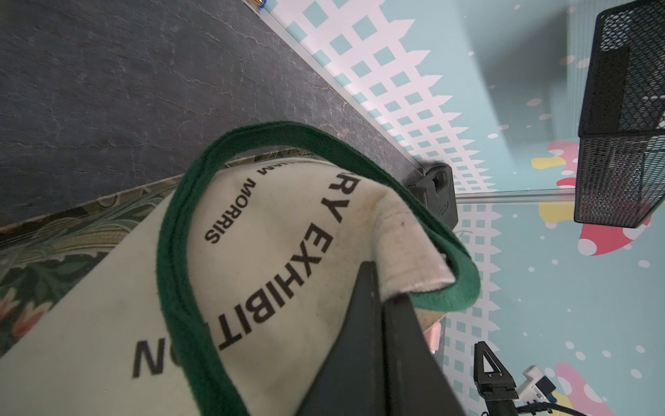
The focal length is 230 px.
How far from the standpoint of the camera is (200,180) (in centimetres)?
13.9

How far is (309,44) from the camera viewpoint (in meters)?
0.373

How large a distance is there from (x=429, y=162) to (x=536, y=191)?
384mm

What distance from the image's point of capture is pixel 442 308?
90mm

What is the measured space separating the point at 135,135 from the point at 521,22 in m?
0.506

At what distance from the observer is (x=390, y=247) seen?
93 mm

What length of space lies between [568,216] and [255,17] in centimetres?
97.4

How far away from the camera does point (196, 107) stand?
29.0 cm

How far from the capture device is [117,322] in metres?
0.109

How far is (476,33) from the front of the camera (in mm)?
333

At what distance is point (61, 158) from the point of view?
0.668ft

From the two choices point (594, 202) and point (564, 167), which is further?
point (564, 167)

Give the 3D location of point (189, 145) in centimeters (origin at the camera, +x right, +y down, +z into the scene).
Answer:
(-17.0, -7.0, 28.5)

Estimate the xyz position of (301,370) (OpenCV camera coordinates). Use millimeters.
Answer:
(-11, 64, 98)

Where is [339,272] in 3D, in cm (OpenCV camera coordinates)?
(0.5, 2.8, 10.8)

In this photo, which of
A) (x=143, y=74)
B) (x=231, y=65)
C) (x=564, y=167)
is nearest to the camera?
(x=143, y=74)

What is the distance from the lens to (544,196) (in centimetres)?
75.2

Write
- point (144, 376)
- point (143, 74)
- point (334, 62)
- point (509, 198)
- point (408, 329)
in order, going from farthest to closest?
point (509, 198) > point (334, 62) > point (143, 74) > point (144, 376) > point (408, 329)

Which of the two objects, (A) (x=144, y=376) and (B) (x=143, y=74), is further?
(B) (x=143, y=74)

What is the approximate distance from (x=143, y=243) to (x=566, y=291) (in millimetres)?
1007

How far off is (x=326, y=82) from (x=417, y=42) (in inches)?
6.69

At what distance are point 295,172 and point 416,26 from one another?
32.9 centimetres

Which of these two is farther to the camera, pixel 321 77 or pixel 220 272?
pixel 321 77
